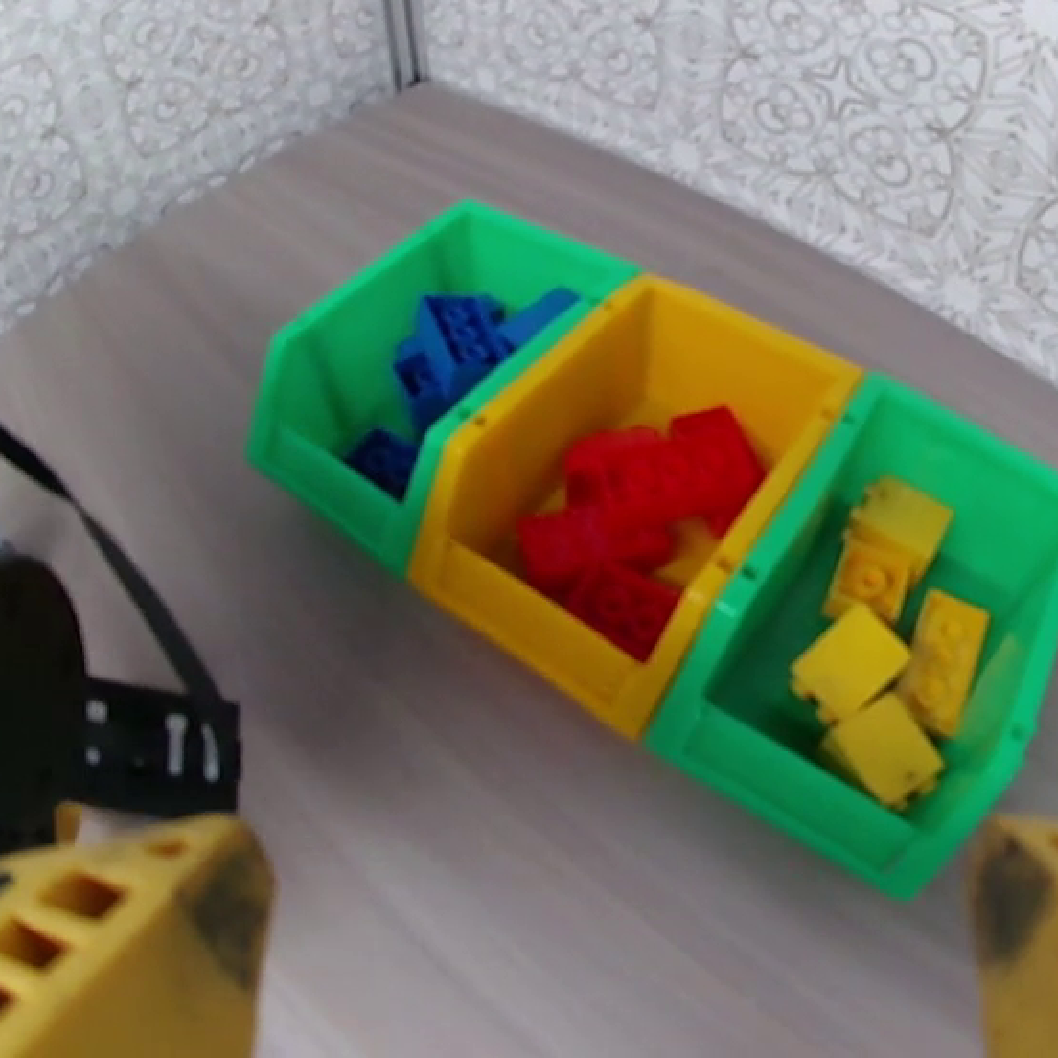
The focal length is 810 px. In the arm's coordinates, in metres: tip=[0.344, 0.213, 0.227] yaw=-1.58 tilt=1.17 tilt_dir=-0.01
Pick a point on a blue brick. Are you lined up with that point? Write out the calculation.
Blue brick: at (382, 457)
Going straight down, the gripper lands at: (637, 986)
Gap right in the picture: about -0.123 m
Gap up in the picture: about 0.236 m
Picture right, in the arm's axes = (cos(yaw), sin(yaw)) = (cos(-1.58), sin(-1.58)) = (-0.009, -1.000)
Picture up, in the arm's axes = (-sin(yaw), cos(yaw)) = (1.000, -0.009)
Move = gap right * picture right + gap up * picture up = -0.123 * (-0.009, -1.000) + 0.236 * (1.000, -0.009) = (0.237, 0.121) m
Target = tip + move = (0.344, 0.213) + (0.237, 0.121) = (0.581, 0.334) m
Length of the move = sqrt(0.237^2 + 0.121^2) = 0.266 m
Lined up (within 0.02 m)? 0.266 >= 0.02, so no
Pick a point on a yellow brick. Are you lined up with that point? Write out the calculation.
Yellow brick: at (855, 660)
Going straight down, the gripper lands at: (637, 986)
Gap right in the picture: about 0.087 m
Gap up in the picture: about 0.122 m
Picture right, in the arm's axes = (cos(yaw), sin(yaw)) = (cos(-1.58), sin(-1.58)) = (-0.009, -1.000)
Picture up, in the arm's axes = (-sin(yaw), cos(yaw)) = (1.000, -0.009)
Move = gap right * picture right + gap up * picture up = 0.087 * (-0.009, -1.000) + 0.122 * (1.000, -0.009) = (0.121, -0.088) m
Target = tip + move = (0.344, 0.213) + (0.121, -0.088) = (0.465, 0.125) m
Length of the move = sqrt(0.121^2 + (-0.088)^2) = 0.150 m
Lined up (within 0.02 m)? 0.150 >= 0.02, so no
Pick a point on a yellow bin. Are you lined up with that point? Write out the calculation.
Yellow bin: at (664, 351)
Going straight down, the gripper lands at: (637, 986)
Gap right in the picture: about 0.015 m
Gap up in the picture: about 0.289 m
Picture right, in the arm's axes = (cos(yaw), sin(yaw)) = (cos(-1.58), sin(-1.58)) = (-0.009, -1.000)
Picture up, in the arm's axes = (-sin(yaw), cos(yaw)) = (1.000, -0.009)
Move = gap right * picture right + gap up * picture up = 0.015 * (-0.009, -1.000) + 0.289 * (1.000, -0.009) = (0.289, -0.018) m
Target = tip + move = (0.344, 0.213) + (0.289, -0.018) = (0.633, 0.195) m
Length of the move = sqrt(0.289^2 + (-0.018)^2) = 0.290 m
Lined up (within 0.02 m)? 0.290 >= 0.02, so no
